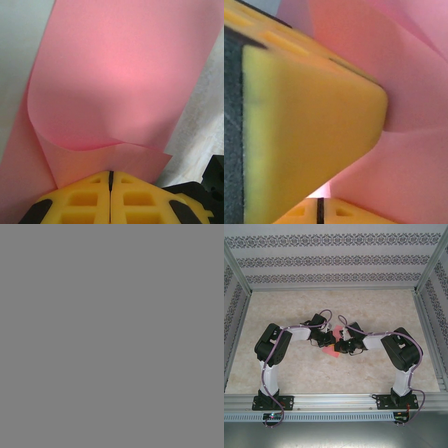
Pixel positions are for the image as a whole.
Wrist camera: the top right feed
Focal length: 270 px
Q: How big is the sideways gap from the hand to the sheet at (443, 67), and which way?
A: It's 26 mm to the right.
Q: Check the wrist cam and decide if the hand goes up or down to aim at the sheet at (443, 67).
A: It has to go up to point at the sheet at (443, 67).
